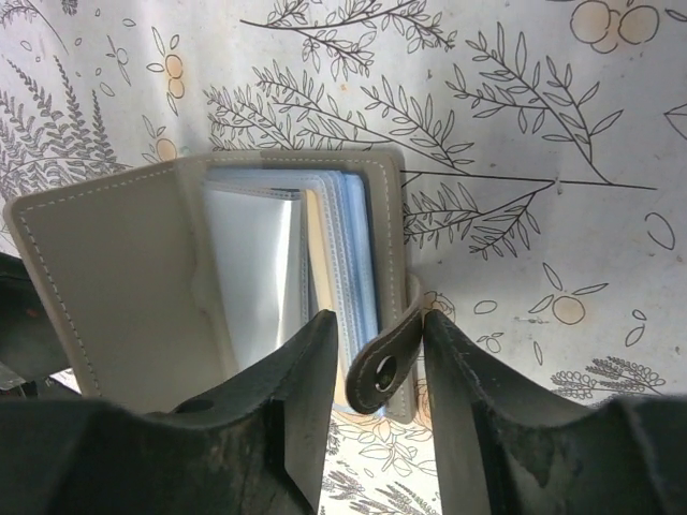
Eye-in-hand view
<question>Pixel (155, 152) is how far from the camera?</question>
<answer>21.3 cm</answer>
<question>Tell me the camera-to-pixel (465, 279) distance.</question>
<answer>14.9 cm</answer>
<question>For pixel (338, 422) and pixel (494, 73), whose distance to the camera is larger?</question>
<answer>pixel (338, 422)</answer>
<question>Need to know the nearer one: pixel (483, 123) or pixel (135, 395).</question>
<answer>pixel (483, 123)</answer>
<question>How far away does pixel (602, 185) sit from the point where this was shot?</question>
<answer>11.6 cm</answer>
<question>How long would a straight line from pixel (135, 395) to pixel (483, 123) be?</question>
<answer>14.8 cm</answer>
